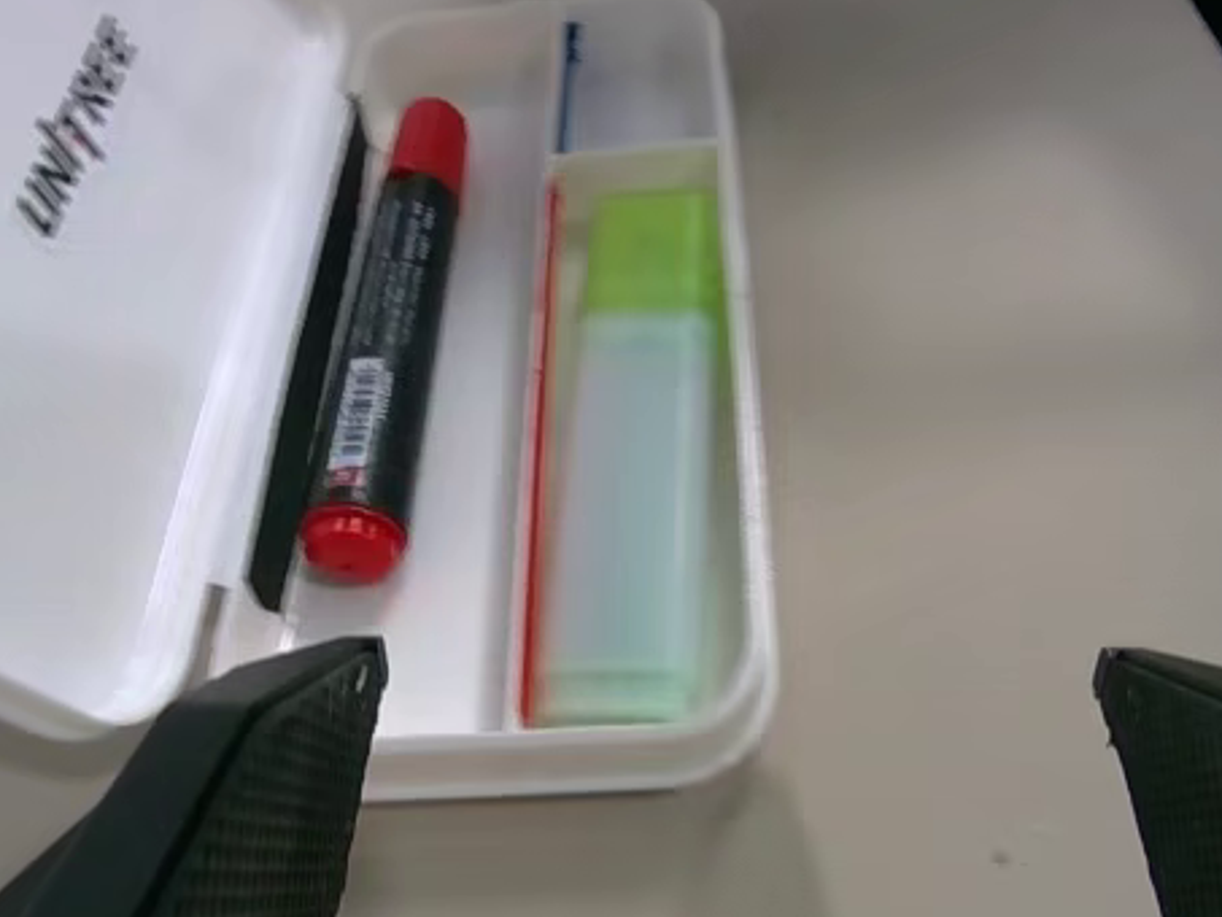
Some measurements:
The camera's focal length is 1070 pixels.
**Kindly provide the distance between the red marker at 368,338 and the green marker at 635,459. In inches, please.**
2.3

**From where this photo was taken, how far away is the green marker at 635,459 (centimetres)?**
18.7

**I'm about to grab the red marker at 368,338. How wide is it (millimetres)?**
16

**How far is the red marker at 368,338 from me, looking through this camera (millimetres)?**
201

